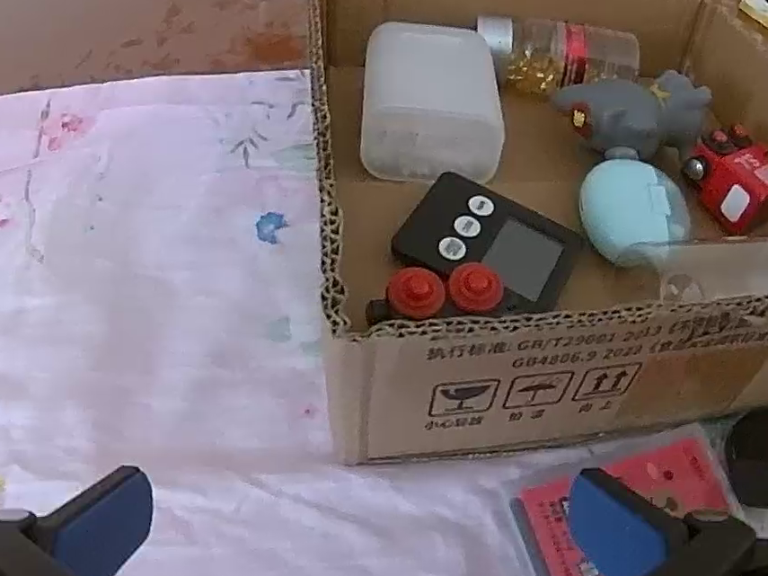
Would it be wrong to deny that the black timer at (460, 221) is to the left of the red toy car at (735, 176), from the camera's perspective?
Yes
Taking min over x of the image's centre point and the red toy car at (735, 176), which would be picked, the object or the centre?
The centre
